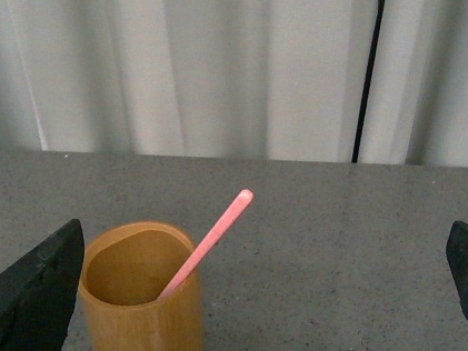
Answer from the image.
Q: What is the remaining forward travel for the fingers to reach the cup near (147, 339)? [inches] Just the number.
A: 3.8
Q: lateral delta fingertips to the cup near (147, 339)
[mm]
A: left 54
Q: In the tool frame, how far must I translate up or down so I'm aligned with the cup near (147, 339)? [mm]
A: down 179
